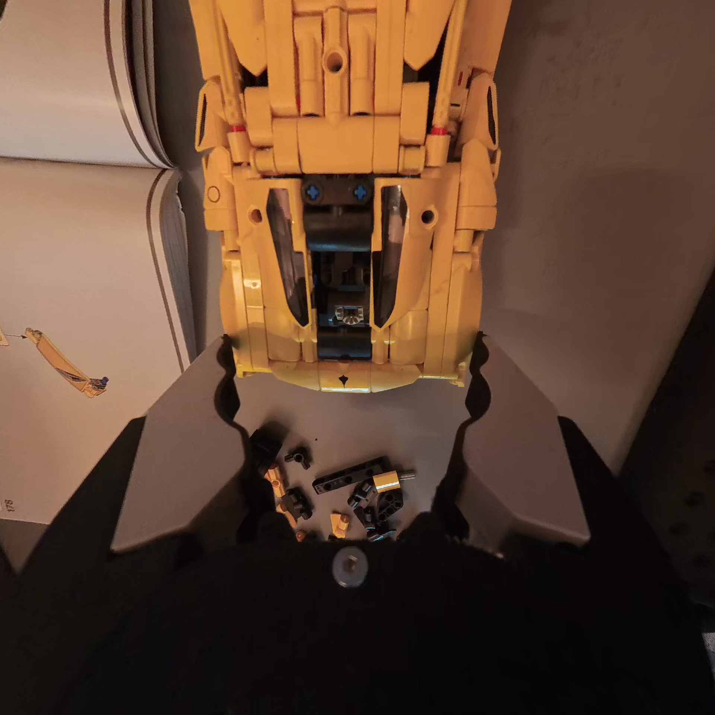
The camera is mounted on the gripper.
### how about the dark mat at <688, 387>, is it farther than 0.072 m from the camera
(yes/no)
yes

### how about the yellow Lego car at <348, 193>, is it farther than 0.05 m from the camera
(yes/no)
yes

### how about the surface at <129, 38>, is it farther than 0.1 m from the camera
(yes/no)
yes

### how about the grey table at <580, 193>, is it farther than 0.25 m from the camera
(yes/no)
no

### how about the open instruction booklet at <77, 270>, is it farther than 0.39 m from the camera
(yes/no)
no

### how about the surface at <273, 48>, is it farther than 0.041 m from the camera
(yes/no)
yes

